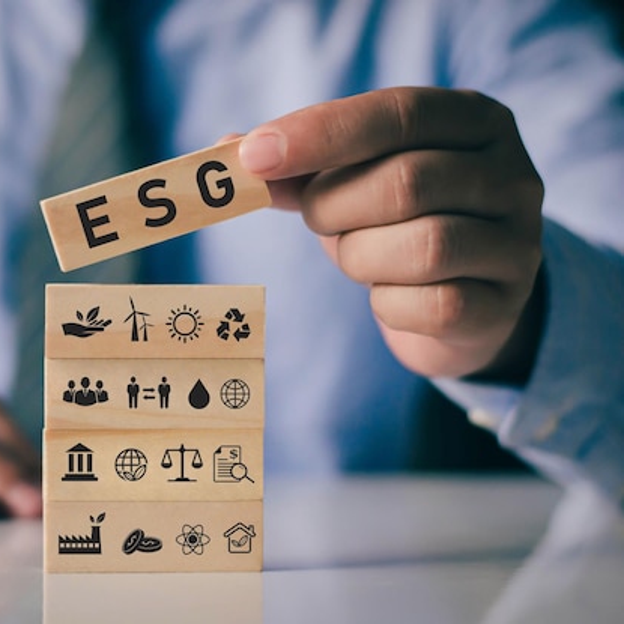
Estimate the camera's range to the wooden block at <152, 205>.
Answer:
472 millimetres
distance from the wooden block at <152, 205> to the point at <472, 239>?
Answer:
114 millimetres
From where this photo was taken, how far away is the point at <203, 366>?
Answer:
473 millimetres
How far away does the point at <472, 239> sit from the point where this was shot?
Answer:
491 millimetres
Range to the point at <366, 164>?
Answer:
489 millimetres
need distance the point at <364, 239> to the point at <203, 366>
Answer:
77 millimetres
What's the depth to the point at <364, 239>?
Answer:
499 millimetres
